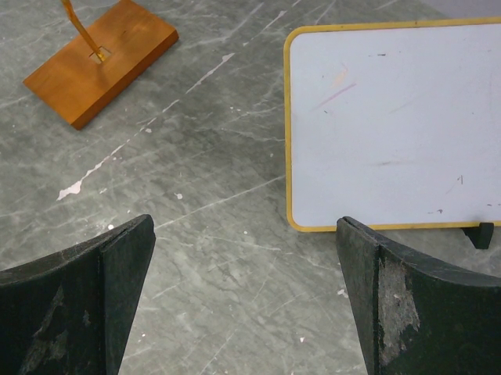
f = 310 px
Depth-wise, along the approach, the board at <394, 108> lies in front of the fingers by 0.174 meters.
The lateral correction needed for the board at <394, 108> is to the right.
